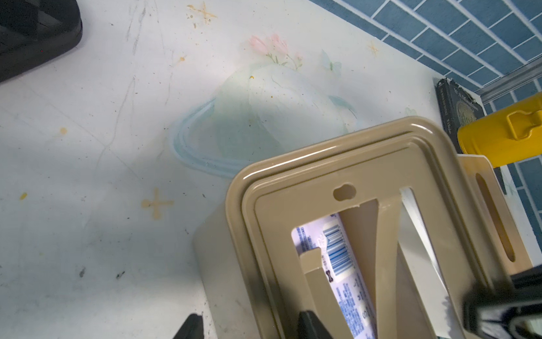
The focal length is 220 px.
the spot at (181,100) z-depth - 20.9 centimeters
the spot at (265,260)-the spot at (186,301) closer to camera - the spot at (265,260)
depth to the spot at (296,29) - 34.7 centimeters
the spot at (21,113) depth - 14.2 centimeters
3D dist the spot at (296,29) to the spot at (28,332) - 40.8 centimeters
